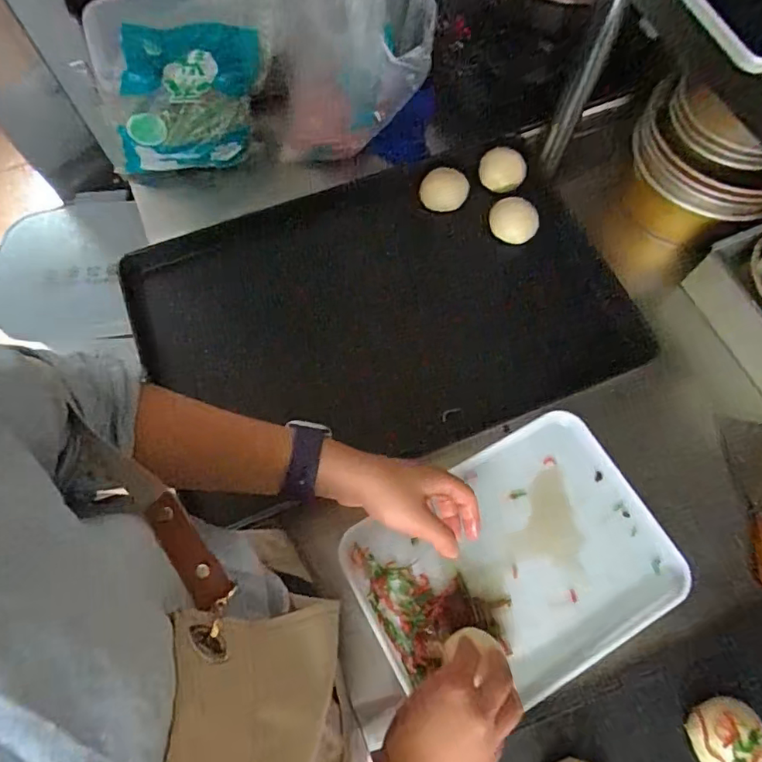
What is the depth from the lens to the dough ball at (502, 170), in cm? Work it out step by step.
Edges: (478, 170), (527, 170)
Physical span across the view ≈ 7.0 cm
Span in the image = 527 − 478 = 49 px
Focal length ≈ 530 px
Depth = focal length × physical span ÷ span in the image = 530 × 7.0 ÷ 49 = 75.7 cm
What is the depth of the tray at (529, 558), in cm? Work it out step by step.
Edges: (385, 657), (646, 505)
Physical span across the view ≈ 32.8 cm
Span in the image = √((646 − 385)² + (657 − 505)²) = 302 px
Depth = focal length × physical span ÷ span in the image = 530 × 32.8 ÷ 302 = 57.6 cm
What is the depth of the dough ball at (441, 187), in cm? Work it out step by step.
Edges: (418, 190), (469, 190)
Physical span across the view ≈ 7.2 cm
Span in the image = 469 − 418 = 51 px
Depth = focal length × physical span ÷ span in the image = 530 × 7.2 ÷ 51 = 74.8 cm
